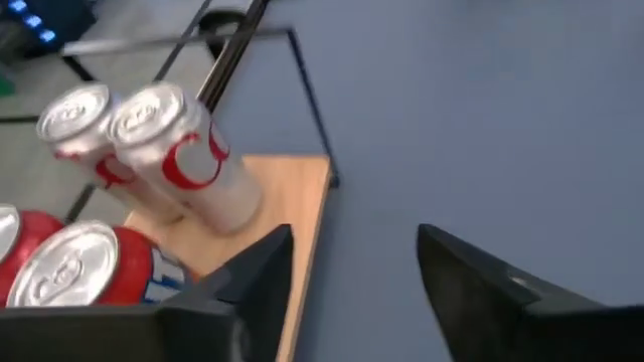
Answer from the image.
What's the depth of pixel <282, 43> in this frame?
approx. 0.533 meters
Tell me how far into the scene pixel <27, 293> sits, measured from the camera.
approx. 0.151 meters
From pixel <401, 295>, how far is pixel <252, 48>?
approx. 0.456 meters
Would you say pixel <401, 295> is behind pixel <252, 48>, depth-wise, from the camera's view? Answer yes or no.
no
what is distance of pixel <391, 285> to the camera
approx. 0.287 meters
Need depth of pixel <23, 22> from the camera.
approx. 2.225 meters
